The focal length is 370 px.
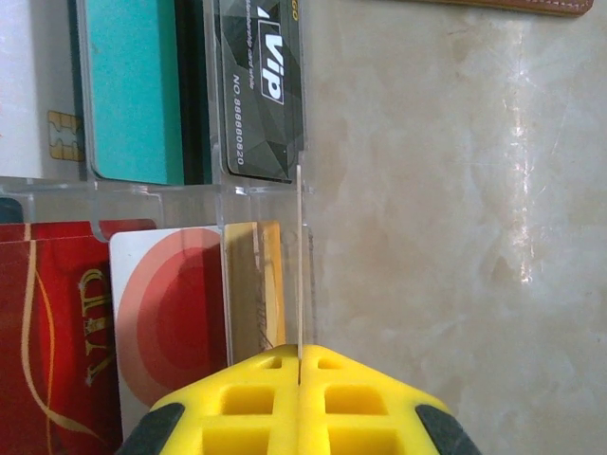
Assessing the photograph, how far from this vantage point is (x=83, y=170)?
0.091 meters

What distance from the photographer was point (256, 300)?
11.9cm

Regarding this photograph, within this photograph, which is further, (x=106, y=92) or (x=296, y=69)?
(x=296, y=69)

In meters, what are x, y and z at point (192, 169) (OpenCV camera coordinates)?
(-0.033, -0.019, 0.117)

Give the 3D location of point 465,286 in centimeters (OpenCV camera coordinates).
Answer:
(7.3, 2.4, 16.2)

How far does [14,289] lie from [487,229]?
0.165 meters

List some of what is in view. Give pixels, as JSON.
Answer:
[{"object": "thin gold credit card", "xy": [300, 265]}]

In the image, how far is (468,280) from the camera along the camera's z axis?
0.530 ft

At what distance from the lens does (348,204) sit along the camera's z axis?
160 mm

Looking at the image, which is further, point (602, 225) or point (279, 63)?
point (602, 225)

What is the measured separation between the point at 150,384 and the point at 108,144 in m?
0.062

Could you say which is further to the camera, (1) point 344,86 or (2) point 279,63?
(1) point 344,86

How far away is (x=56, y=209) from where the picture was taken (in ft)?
0.290

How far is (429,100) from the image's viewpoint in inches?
6.23

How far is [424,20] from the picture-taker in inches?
6.17

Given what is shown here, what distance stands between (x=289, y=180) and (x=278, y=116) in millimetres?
24

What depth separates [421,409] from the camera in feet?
0.203

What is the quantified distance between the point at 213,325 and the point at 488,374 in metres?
0.125
